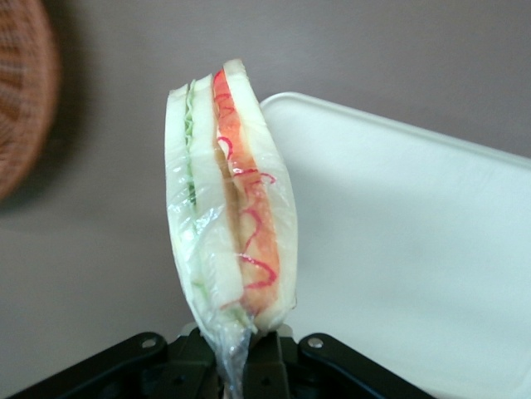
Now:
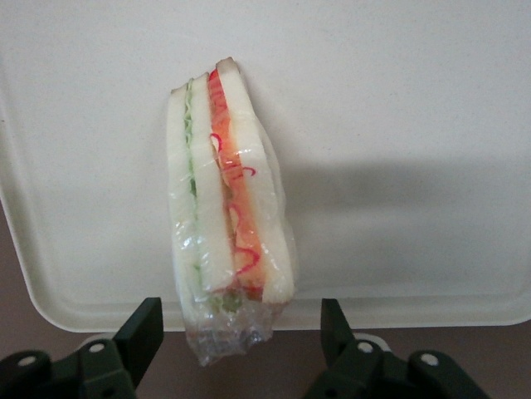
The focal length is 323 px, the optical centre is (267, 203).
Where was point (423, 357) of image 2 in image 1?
on the gripper
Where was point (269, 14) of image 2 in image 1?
[438, 200]
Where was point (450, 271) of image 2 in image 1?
[473, 373]
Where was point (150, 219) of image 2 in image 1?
[305, 286]
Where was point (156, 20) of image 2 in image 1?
[371, 177]
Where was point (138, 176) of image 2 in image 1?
[312, 258]
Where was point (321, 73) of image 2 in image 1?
[452, 241]
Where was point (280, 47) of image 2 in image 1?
[436, 219]
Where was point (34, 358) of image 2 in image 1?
on the gripper
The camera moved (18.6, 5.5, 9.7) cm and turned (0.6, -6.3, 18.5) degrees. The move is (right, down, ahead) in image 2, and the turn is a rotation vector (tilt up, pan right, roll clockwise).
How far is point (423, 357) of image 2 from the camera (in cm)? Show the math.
Match in image 1: it moves with the camera, so can't triangulate
Depth by eye ≈ 10.0 cm
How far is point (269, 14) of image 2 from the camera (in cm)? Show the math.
Match in image 1: (438, 200)
Lens distortion: small
Corrected for the turn = (438, 200) rotated by (-0.6, 6.3, -18.5) degrees = (475, 140)
Parallax in x = 475 − 269 = 206 px
Pixels from centre = 475 − 267 = 208 px
Depth = (focal length × move right − pixels from centre × move ahead) ÷ parallax = (323 × 18.6 − 208 × 9.7) ÷ 206 = (6007.8 − 2017.6) ÷ 206 = 3990.2 ÷ 206 = 19.4 cm
